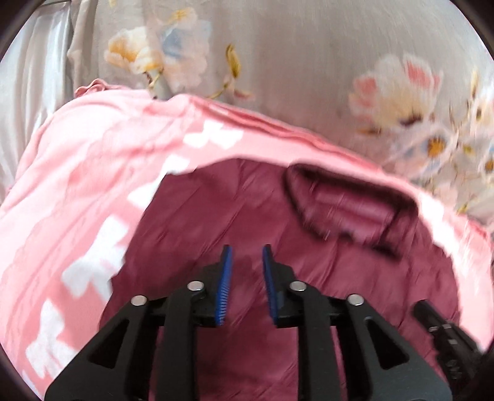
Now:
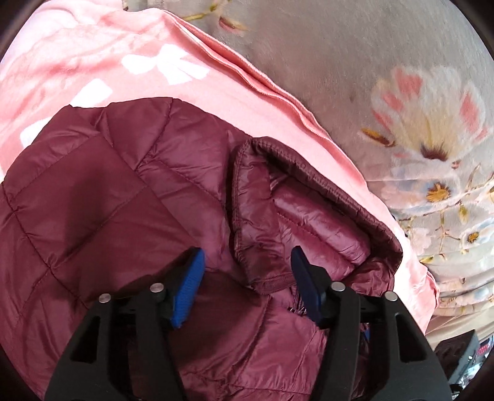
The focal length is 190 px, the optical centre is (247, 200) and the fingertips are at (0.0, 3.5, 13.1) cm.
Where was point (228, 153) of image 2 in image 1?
[280, 178]
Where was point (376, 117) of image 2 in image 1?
[360, 119]
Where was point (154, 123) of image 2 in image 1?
[233, 173]
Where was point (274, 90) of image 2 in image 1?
[289, 131]
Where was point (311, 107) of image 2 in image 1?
[318, 131]
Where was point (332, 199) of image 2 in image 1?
[348, 183]
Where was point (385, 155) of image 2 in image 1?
[380, 141]
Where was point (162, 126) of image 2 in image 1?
[238, 174]
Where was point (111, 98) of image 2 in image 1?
[192, 165]
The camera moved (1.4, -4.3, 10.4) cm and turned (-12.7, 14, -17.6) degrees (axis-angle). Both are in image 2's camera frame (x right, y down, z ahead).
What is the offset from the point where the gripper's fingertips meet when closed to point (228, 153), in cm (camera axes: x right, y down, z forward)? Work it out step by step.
Same point in image 1: (280, 178)
Lens distortion: small
With the camera's turn undone = (280, 178) rotated by (12.7, -14, 17.6) degrees = (246, 139)
Disparity in x = 246 - 228 = 18 px
Pixels from centre = 246 - 247 = -1 px
Depth = (focal length * move right - pixels from centre * move ahead) / disparity = (190 * 1.4 - (-1) * 10.4) / 18 = (266 - (-10.4)) / 18 = 276.4 / 18 = 15.4 cm
Right of the camera = (x - centre x) * depth / focal length = (228 - 247) * 15.4 / 190 = -1.5 cm
Down from the camera = (y - centre y) * depth / focal length = (153 - 200) * 15.4 / 190 = -3.8 cm
Offset = (right, down, depth) - fingertips = (-1.5, -3.8, 15.4) - (0.0, 3.5, 13.1) = (-1.5, -7.3, 2.3) cm
Between the fingers? no
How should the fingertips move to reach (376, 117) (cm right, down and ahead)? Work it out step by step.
Same point in image 1: (360, 119)
Lens distortion: too large to triangulate
Depth by eye ~ 18.9 cm
Right of the camera ~ 16.9 cm
Down from the camera ~ -10.9 cm
Offset = (right, down, depth) - fingertips = (16.9, -10.9, 18.9) - (0.0, 3.5, 13.1) = (16.9, -14.4, 5.8) cm
Between the fingers? no
